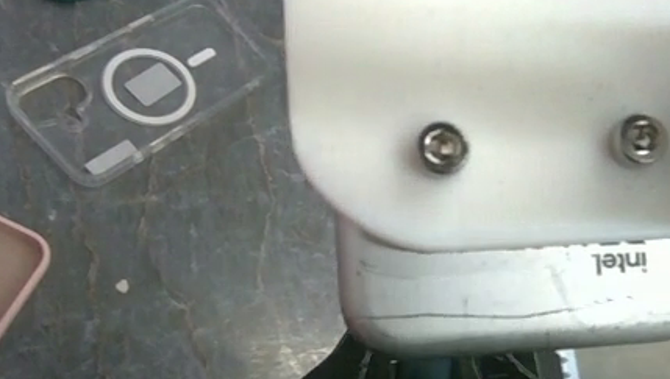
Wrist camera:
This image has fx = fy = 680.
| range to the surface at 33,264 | 38 cm |
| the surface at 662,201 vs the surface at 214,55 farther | The surface at 214,55 |
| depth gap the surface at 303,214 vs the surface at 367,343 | 37 cm |
